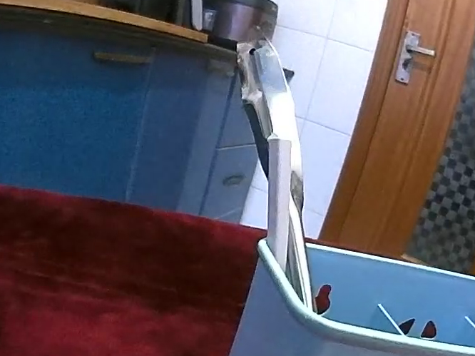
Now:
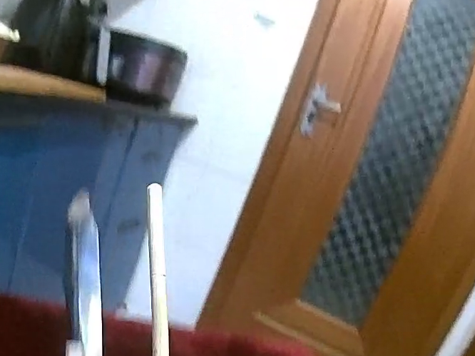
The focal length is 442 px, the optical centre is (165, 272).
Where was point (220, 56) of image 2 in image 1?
[308, 9]
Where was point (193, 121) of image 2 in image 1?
[289, 72]
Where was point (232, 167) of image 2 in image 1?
[332, 118]
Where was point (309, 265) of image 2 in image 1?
[414, 217]
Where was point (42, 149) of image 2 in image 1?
[147, 89]
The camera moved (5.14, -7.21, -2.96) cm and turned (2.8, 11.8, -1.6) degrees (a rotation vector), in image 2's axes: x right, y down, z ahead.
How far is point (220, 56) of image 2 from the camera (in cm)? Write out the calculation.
In image 1: (308, 9)
Lens distortion: too large to triangulate
Depth by eye ≈ 136.1 cm
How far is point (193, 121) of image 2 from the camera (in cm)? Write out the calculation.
In image 1: (289, 72)
Lens distortion: too large to triangulate
Depth by eye ≈ 143.9 cm
